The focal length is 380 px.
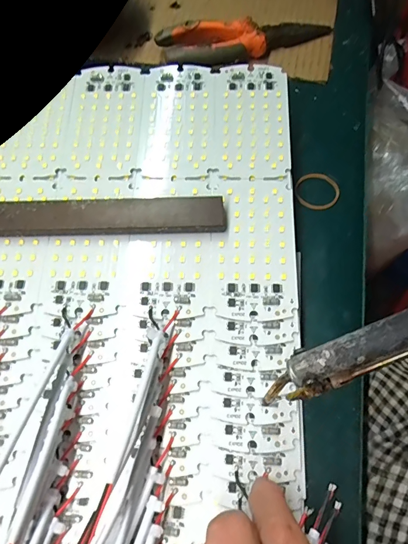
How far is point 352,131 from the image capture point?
0.989 ft

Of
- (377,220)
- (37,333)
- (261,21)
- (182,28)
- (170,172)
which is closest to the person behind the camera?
(37,333)

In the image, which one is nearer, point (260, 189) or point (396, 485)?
point (260, 189)

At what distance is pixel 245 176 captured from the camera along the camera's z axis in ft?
0.79

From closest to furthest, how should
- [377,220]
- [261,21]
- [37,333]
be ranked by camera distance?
1. [37,333]
2. [261,21]
3. [377,220]

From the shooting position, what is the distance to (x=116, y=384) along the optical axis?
210 millimetres

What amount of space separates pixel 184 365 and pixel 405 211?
1.285 feet

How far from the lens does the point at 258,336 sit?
0.693ft

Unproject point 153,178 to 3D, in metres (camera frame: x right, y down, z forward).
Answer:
(-0.033, -0.061, 0.244)

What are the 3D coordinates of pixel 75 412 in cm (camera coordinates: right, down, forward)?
(-7.0, 7.6, 20.5)

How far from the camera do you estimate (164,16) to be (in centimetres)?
36.3

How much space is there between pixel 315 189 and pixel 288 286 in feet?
0.33

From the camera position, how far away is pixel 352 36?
34.0cm

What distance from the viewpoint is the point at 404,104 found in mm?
513

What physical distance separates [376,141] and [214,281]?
42.0 centimetres

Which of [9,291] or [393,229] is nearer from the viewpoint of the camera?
[9,291]

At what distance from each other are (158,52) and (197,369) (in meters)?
0.29

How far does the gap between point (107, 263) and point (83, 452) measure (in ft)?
0.34

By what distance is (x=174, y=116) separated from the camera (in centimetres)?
25.5

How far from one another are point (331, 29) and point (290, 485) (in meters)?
0.37

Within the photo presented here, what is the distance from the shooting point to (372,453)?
10.94 inches

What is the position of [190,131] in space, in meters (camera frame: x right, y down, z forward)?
(-0.009, -0.093, 0.251)

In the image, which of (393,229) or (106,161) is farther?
(393,229)
